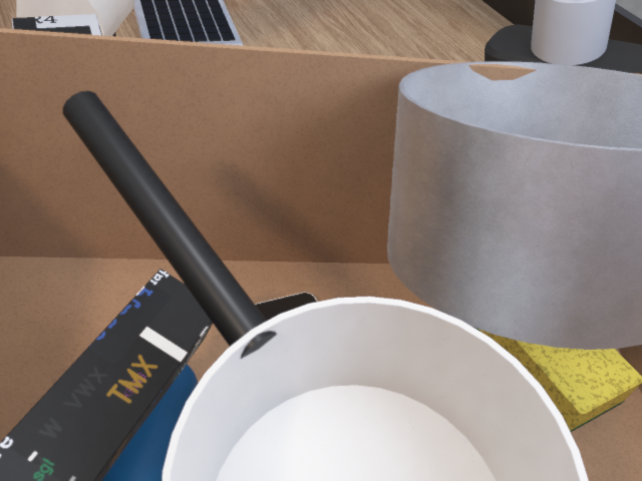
i need the depth for the pot at (557, 203)
Answer in centimeters. Roughly is fine. Answer in a sentence.
=> The range from the camera to the pot at (557, 203) is 31 centimeters.
For this image, determine the depth of pixel (127, 193). Answer in centimeters. Roughly is fine. Answer in a sentence.
=> Pixel (127, 193) sits 32 centimeters from the camera.
How far back from the lens is pixel (51, 33) in centimeters? Roughly is fine. Answer in a sentence.
=> As far as I can tell, pixel (51, 33) is 41 centimeters from the camera.
Guess how far pixel (607, 426) is from the lens. Answer in centimeters. Roughly is fine. Answer in a sentence.
=> Looking through the camera, pixel (607, 426) is about 52 centimeters away.
Say the depth of pixel (254, 222). Answer in centimeters. Roughly is fine. Answer in a sentence.
=> Pixel (254, 222) lies at roughly 55 centimeters from the camera.
